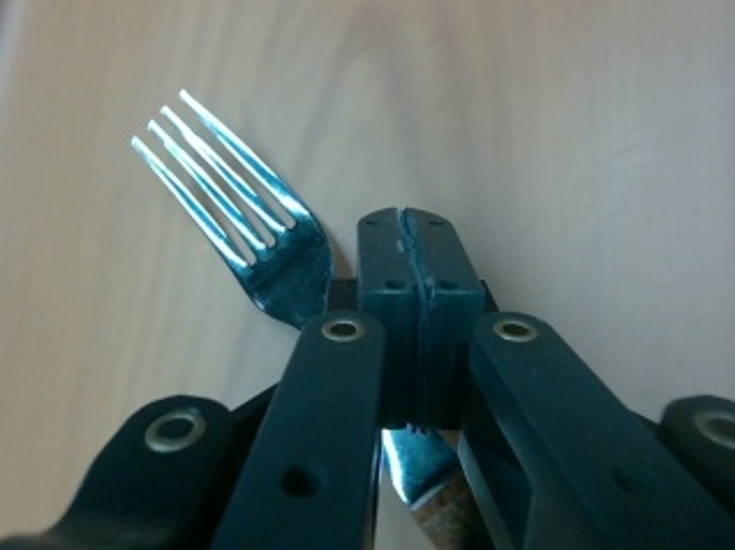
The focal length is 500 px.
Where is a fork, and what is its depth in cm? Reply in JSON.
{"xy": [276, 257], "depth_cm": 12.2}
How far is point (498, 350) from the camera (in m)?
0.073
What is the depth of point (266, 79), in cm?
13.2
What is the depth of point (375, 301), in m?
0.083
